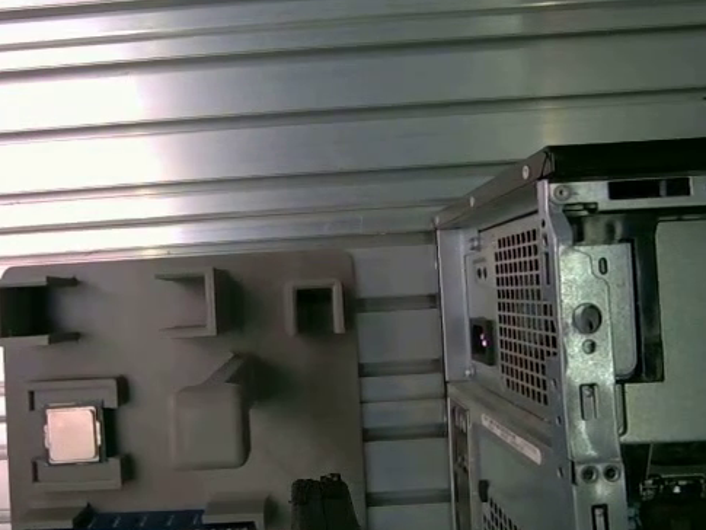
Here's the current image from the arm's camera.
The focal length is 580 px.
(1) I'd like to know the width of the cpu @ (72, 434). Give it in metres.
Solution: 0.035
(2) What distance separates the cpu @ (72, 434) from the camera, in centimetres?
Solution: 34.1
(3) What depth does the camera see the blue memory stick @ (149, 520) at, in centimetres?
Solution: 33.9
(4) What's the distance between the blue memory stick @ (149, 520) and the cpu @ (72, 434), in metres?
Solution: 0.068
